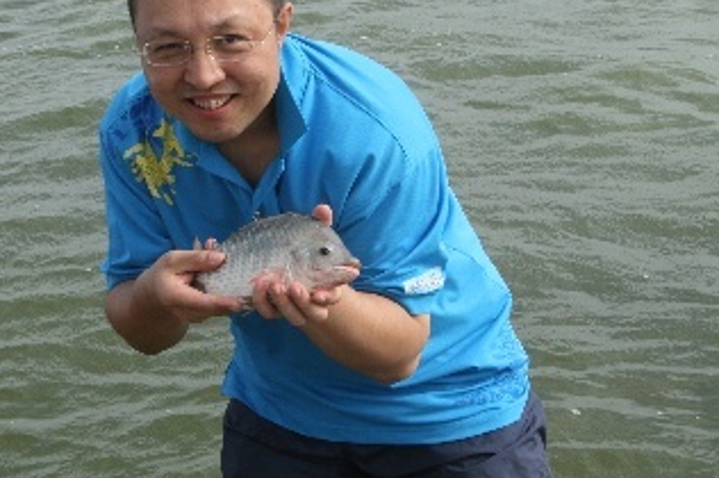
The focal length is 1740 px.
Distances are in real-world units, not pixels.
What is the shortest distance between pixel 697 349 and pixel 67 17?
209 inches

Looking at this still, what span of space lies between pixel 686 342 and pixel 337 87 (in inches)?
123

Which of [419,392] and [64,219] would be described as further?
[64,219]

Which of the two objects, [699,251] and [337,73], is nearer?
[337,73]

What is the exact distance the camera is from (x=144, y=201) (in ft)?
12.7

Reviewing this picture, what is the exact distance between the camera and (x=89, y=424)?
20.0 feet

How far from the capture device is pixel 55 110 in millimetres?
8870

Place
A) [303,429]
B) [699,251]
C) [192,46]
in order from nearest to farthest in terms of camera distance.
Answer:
[192,46] < [303,429] < [699,251]

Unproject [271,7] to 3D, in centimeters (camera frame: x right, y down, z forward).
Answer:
(-18, -47, 355)

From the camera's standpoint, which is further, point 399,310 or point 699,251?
point 699,251

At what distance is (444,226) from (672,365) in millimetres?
2664

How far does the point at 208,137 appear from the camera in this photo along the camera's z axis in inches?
143

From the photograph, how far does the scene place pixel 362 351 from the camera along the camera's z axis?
358 centimetres

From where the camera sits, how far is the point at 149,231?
3.92 meters

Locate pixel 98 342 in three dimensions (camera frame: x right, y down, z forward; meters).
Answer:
(-0.99, 0.39, 6.62)

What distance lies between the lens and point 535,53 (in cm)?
956

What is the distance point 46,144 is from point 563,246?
2723 mm

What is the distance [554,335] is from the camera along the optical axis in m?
6.59

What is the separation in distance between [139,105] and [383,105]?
0.55 meters

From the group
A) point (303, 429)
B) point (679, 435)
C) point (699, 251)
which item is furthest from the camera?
point (699, 251)

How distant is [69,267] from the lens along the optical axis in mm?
7182

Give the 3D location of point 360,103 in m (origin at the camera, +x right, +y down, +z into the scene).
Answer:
(0.00, -0.29, 3.68)

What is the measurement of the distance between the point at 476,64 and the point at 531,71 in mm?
299
